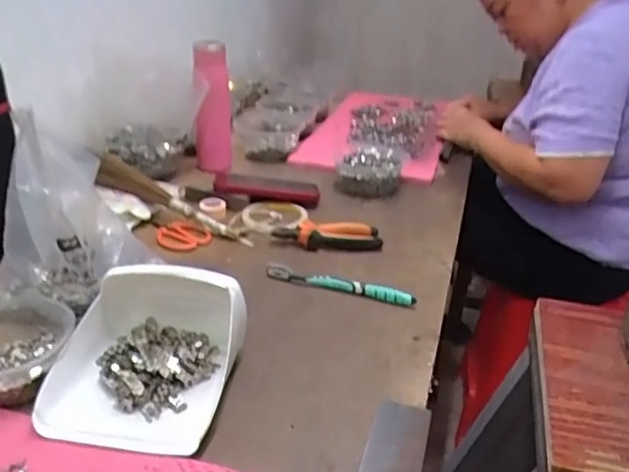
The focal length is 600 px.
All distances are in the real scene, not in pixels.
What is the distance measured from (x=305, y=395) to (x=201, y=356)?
0.107 metres

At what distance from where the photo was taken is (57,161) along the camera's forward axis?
0.612 metres

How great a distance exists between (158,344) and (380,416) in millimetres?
221

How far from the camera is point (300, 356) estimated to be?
2.062 ft

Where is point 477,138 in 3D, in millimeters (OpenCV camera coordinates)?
(325, -193, 1189)

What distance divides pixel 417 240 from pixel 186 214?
33.8cm

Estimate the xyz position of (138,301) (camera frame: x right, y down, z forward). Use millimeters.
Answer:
(-185, 69, 629)

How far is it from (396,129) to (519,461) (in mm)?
766

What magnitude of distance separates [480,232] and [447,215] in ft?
1.276

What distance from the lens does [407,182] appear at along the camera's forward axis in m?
1.057

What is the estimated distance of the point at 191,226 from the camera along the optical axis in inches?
32.95

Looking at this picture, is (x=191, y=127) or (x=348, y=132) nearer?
(x=191, y=127)

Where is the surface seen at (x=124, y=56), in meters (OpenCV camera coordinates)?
(-0.288, -0.273, 0.909)

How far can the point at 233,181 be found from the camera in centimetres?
101.7

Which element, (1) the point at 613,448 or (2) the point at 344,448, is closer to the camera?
(2) the point at 344,448

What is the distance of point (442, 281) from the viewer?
2.494 feet

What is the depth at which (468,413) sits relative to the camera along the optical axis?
138.8cm

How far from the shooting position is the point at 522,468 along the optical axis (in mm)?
904

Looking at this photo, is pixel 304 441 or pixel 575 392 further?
pixel 575 392

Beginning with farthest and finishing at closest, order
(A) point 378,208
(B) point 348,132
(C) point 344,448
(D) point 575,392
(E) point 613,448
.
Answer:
(B) point 348,132 → (A) point 378,208 → (D) point 575,392 → (E) point 613,448 → (C) point 344,448

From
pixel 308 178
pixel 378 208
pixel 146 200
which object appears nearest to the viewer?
pixel 146 200

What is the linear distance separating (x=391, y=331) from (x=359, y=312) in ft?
0.176

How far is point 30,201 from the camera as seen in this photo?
58.7 centimetres
